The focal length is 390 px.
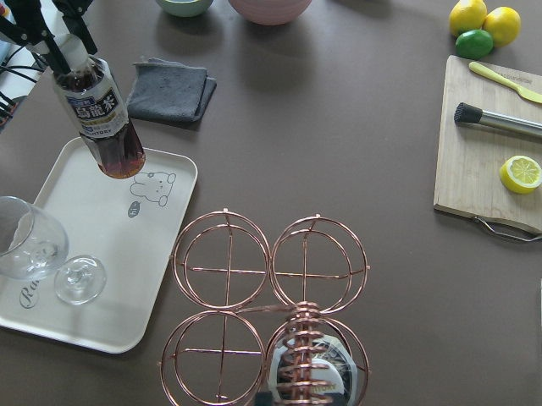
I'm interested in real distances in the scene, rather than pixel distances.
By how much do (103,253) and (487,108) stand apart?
68.4 centimetres

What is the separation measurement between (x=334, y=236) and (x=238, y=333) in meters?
0.199

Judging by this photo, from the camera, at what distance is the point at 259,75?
2.373 ft

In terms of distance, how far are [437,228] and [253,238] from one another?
0.283 meters

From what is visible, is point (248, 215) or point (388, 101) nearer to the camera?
point (248, 215)

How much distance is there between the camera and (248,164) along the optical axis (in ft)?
2.108

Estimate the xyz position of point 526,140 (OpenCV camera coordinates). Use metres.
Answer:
(0.434, -0.110, 0.669)

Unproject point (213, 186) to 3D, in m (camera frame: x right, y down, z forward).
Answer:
(-0.091, -0.030, 0.622)

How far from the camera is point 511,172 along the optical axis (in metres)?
0.616

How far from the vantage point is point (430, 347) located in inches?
20.92

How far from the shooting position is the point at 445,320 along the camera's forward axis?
0.547 metres

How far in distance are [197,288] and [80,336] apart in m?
0.161

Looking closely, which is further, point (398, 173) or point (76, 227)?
point (398, 173)

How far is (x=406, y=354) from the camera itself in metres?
0.526

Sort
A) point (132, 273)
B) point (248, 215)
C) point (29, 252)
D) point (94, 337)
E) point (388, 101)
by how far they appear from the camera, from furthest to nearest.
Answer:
point (388, 101) → point (248, 215) → point (132, 273) → point (94, 337) → point (29, 252)

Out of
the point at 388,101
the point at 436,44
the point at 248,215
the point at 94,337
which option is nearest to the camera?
the point at 94,337

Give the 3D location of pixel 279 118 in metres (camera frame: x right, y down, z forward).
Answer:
(0.013, -0.150, 0.684)

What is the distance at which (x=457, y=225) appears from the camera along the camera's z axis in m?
0.611

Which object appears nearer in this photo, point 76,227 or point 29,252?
point 29,252

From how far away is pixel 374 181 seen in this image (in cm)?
63.8

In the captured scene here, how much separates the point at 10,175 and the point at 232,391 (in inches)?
18.57

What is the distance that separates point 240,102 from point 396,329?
17.54 inches

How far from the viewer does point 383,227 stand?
1.980 ft
